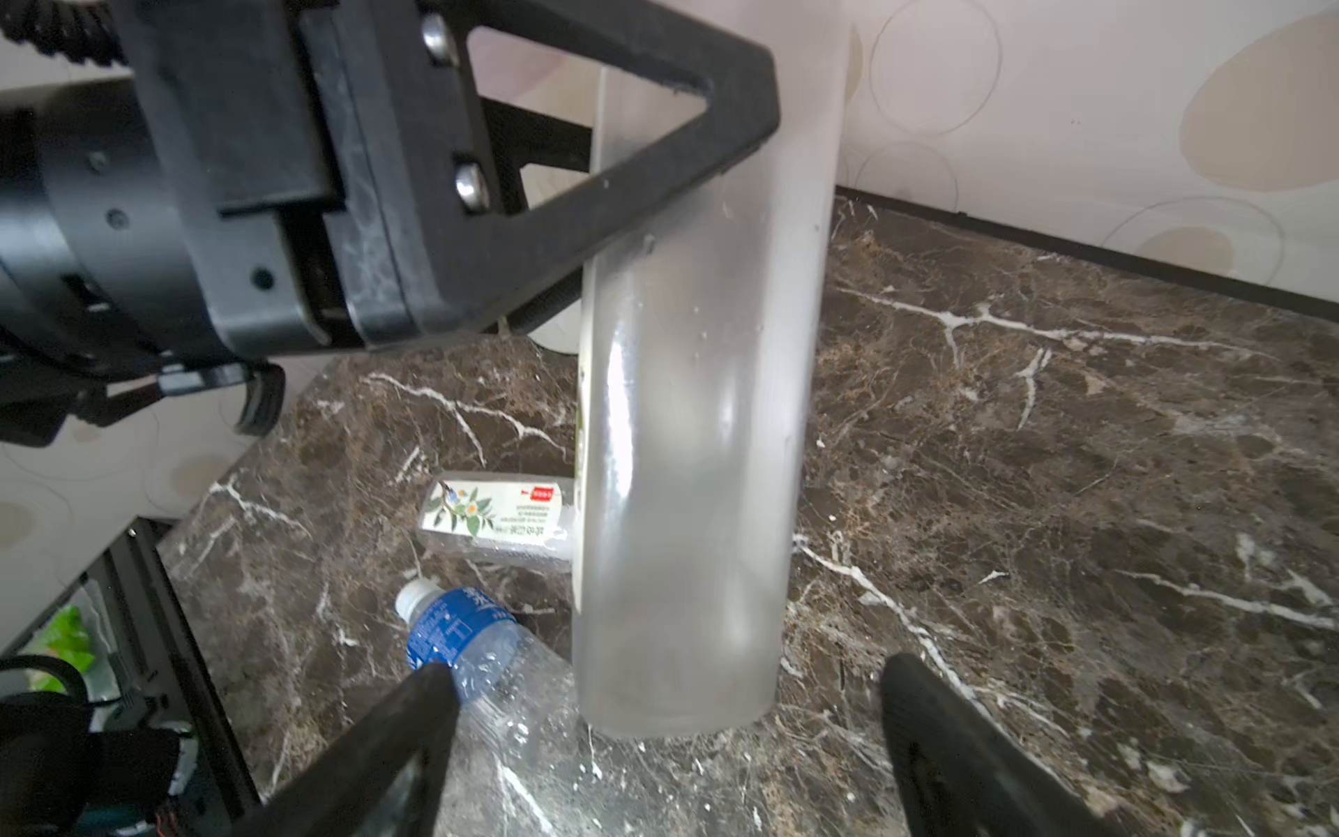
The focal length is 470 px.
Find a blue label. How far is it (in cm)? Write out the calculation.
Pixel: (462, 612)
Endpoints: (433, 601), (465, 647)
Span in pixels = √((465 - 433)² + (647 - 601)²) = 56 px
Actual span ≈ 4.0 cm
Depth = focal length × actual span / span in pixels = 470 × 4.0 / 56 = 33.6 cm
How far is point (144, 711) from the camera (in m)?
0.41
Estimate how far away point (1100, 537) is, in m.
0.30
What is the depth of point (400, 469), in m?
0.48
